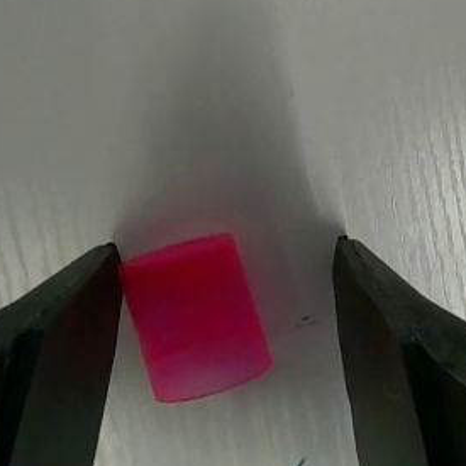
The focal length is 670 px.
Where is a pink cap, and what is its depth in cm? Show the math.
Location: (185, 290)
Edges: (173, 247), (218, 392)
Apparent size = √((218 - 173)² + (392 - 247)²) = 152 px
Real size ≈ 3.3 cm
Depth = focal length · real size / apparent size = 670 · 3.3 / 152 = 14.5 cm
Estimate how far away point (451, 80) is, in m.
0.15
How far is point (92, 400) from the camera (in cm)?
10.6
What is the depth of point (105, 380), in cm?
11.5
